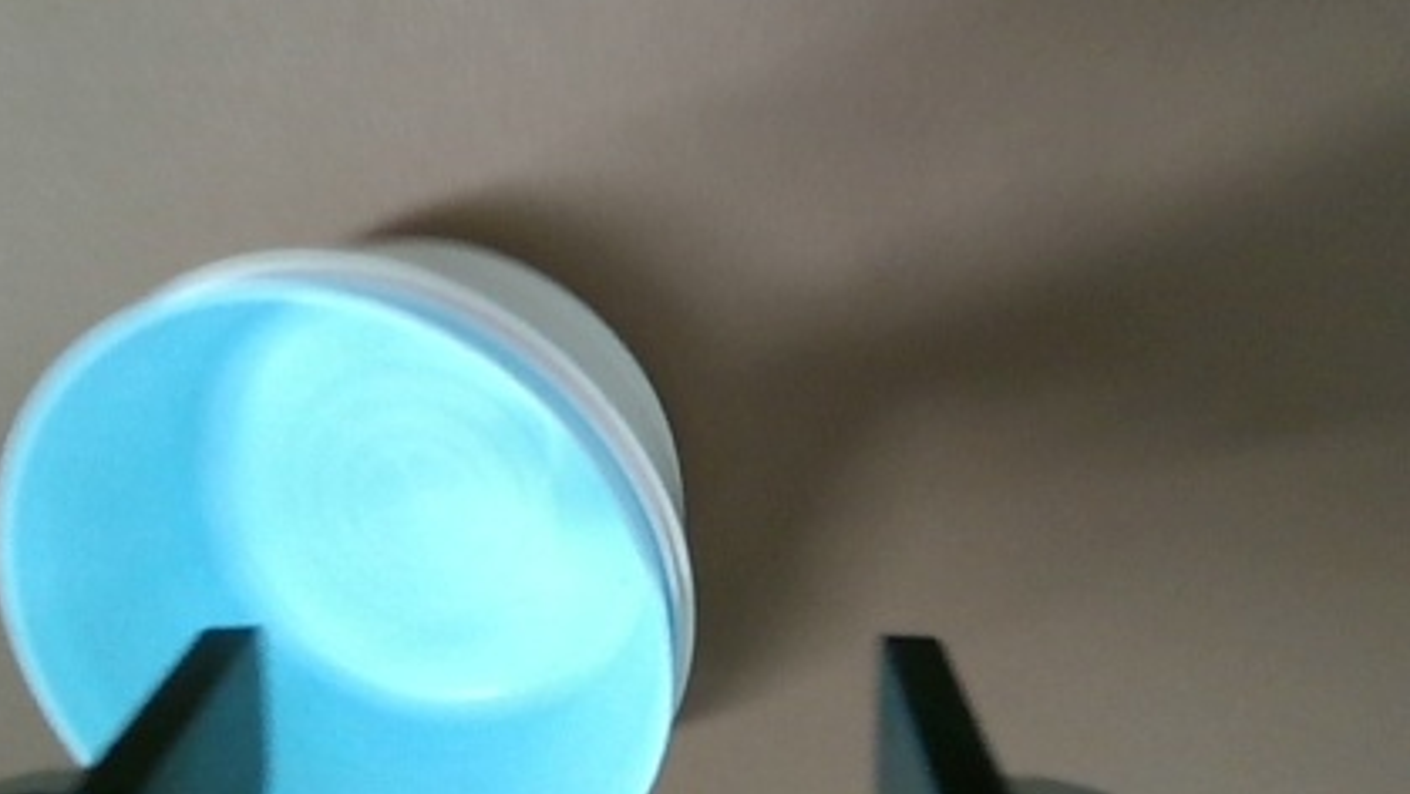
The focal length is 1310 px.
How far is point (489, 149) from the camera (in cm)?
24.9
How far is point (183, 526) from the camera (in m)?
0.252
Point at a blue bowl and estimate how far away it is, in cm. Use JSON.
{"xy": [385, 455], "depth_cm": 25.4}
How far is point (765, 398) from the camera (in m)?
0.251
